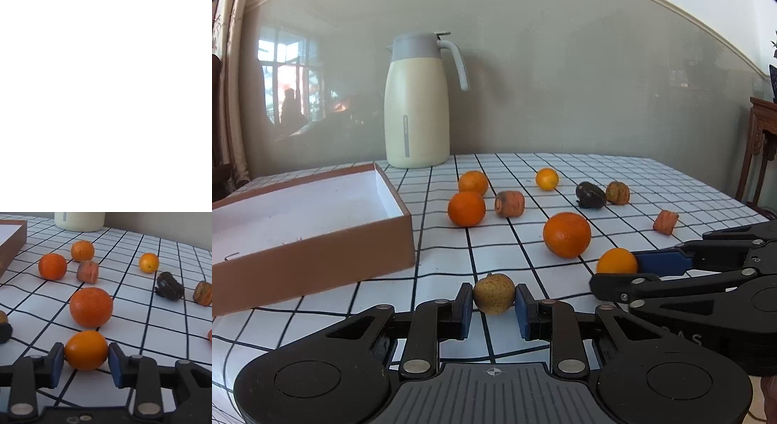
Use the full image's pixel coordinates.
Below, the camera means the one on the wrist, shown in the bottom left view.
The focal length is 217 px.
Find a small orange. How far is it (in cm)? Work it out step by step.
Location: (86, 350)
Edges: (82, 331), (90, 370)
Apparent size = √((90 − 82)² + (370 − 331)²) = 40 px
Physical size ≈ 2.7 cm
Depth = focal length × physical size / apparent size = 217 × 2.7 / 40 = 14.6 cm
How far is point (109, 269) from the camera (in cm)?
34.6
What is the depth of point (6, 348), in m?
0.18
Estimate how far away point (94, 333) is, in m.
0.14
